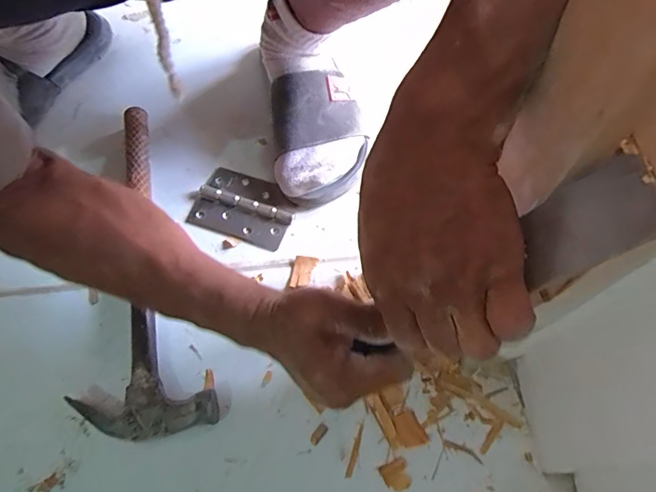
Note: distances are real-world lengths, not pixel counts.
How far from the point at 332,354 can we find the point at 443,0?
1.875ft

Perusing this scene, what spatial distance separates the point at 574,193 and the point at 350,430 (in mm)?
257

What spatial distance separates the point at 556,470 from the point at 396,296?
0.24 m

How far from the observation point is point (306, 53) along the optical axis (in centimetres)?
43.8

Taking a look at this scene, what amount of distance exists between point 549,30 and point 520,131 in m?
0.05

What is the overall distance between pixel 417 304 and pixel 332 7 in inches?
8.87

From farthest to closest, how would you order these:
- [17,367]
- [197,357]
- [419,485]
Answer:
[17,367]
[197,357]
[419,485]

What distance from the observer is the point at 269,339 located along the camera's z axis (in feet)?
1.00

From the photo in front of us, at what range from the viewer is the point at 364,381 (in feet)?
0.95

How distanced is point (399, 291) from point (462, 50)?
0.12 m

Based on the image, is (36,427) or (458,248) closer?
(458,248)

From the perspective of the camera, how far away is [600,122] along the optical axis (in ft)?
0.61

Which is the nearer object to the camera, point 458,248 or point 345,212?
point 458,248

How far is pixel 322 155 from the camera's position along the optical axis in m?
0.46

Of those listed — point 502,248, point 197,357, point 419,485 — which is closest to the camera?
point 502,248

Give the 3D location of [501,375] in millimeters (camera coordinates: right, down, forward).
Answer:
(147, 110, 389)

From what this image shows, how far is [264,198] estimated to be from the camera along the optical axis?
1.527 feet

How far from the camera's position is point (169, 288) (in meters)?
0.30

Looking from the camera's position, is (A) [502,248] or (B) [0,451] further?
(B) [0,451]

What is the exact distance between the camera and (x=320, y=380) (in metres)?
0.29

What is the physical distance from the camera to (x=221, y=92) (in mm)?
543

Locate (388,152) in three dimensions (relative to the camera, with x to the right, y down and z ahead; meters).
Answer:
(0.031, -0.047, 0.228)

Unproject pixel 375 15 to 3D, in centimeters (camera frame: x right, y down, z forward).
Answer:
(6.6, -31.9, 62.2)
